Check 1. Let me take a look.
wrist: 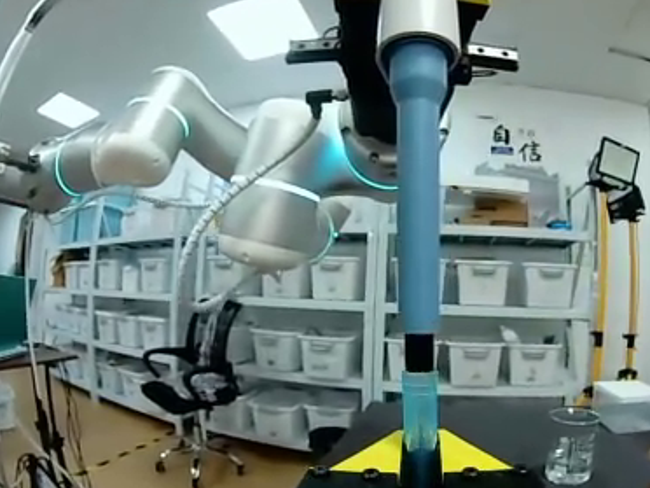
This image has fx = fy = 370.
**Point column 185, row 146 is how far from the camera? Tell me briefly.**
About 0.56 m.

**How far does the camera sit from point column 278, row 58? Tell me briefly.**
Looks like 2.51 m.

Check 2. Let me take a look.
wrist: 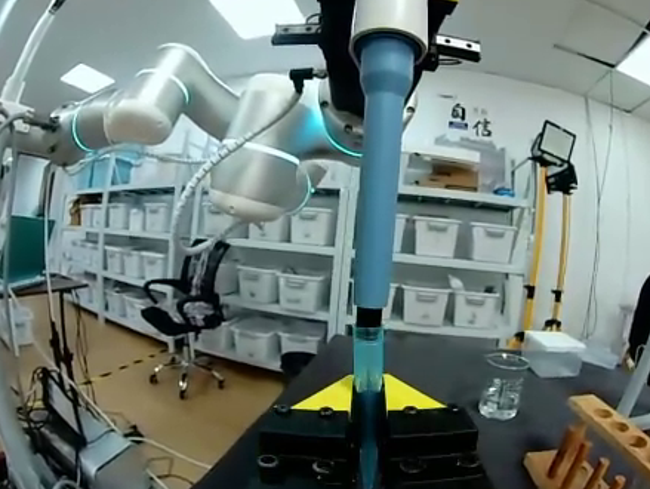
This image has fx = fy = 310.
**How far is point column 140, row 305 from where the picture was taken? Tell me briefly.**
2.44 m or so.

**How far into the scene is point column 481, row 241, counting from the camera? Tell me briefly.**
Around 1.71 m.

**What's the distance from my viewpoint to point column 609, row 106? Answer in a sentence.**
It's about 1.84 m away.

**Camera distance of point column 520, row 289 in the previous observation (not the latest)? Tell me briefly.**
Looks like 1.81 m.

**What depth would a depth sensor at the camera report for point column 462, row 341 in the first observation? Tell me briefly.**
About 1.86 m from the camera.

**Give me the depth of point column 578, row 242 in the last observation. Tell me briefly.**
Approximately 1.92 m.

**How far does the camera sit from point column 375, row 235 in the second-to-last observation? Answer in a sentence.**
I'd estimate 1.96 m.

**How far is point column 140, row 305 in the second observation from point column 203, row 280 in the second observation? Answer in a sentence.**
My estimate is 1.12 m.

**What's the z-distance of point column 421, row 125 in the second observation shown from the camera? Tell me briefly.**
Roughly 2.33 m.

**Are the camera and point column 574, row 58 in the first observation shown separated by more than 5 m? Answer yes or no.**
No.

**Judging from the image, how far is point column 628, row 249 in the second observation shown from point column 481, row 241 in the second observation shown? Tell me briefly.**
approx 1.70 m

